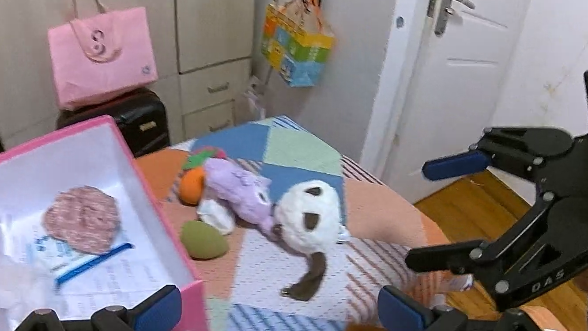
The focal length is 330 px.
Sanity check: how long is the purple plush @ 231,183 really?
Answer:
95 millimetres
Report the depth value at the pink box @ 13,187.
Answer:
331 millimetres
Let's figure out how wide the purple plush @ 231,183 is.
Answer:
53 millimetres
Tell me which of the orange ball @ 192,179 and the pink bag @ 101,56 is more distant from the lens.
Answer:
The pink bag
